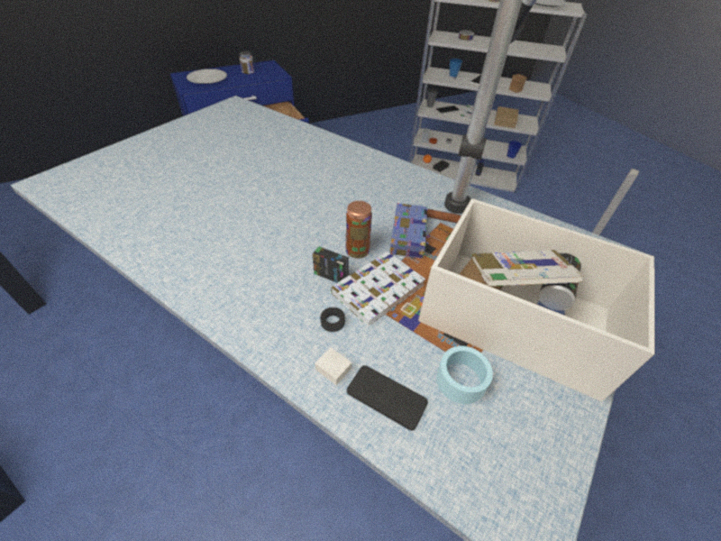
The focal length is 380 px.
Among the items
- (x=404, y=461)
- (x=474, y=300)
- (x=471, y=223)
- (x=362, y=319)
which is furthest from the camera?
(x=471, y=223)

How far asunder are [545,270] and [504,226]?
0.171 metres

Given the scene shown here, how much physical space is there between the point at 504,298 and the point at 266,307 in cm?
50.4

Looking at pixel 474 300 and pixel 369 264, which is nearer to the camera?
pixel 474 300

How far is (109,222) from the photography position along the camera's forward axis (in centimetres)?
104.4

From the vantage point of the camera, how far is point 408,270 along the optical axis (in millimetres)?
923

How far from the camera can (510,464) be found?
0.646 metres

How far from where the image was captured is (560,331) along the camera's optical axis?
67.1 centimetres

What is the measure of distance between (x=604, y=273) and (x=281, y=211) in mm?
829

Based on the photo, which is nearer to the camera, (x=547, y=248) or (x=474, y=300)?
(x=474, y=300)

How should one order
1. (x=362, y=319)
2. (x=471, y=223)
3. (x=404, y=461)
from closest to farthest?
(x=404, y=461)
(x=362, y=319)
(x=471, y=223)

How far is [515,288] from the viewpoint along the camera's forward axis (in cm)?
92.1

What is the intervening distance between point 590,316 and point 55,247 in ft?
8.372

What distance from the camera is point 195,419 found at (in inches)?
58.36

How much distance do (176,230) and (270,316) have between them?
0.411m

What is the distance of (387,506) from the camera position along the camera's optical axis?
4.272ft

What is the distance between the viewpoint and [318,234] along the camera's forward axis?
103.9 centimetres

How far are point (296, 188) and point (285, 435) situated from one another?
928 mm

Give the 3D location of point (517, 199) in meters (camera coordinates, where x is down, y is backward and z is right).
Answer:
(-0.481, -2.591, 1.069)

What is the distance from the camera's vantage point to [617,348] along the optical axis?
635 millimetres

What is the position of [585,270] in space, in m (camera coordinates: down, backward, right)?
(0.001, -0.854, 0.504)

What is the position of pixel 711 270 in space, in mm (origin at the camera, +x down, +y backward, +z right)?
(-3, -2176, 2005)
